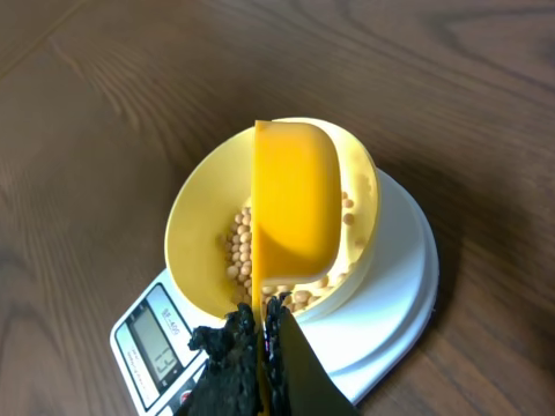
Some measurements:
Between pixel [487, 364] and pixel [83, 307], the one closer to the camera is pixel [487, 364].
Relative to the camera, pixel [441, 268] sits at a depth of 22.8 centimeters.
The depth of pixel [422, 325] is 19.9 centimeters.
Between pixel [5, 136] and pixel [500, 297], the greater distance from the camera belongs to pixel [5, 136].
